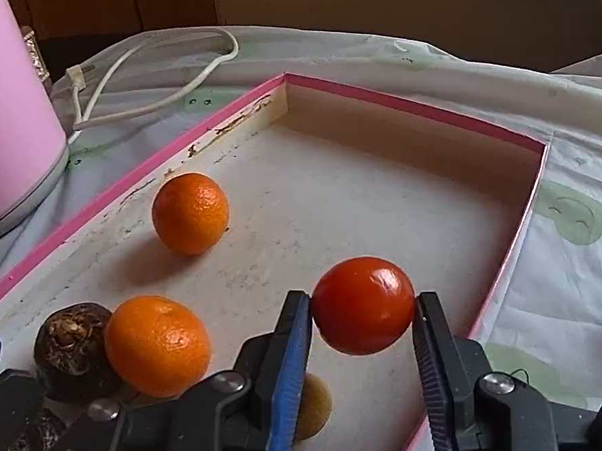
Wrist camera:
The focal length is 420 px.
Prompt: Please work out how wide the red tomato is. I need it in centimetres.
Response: Approx. 3.0 cm

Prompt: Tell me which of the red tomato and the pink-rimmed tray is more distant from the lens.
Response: The pink-rimmed tray

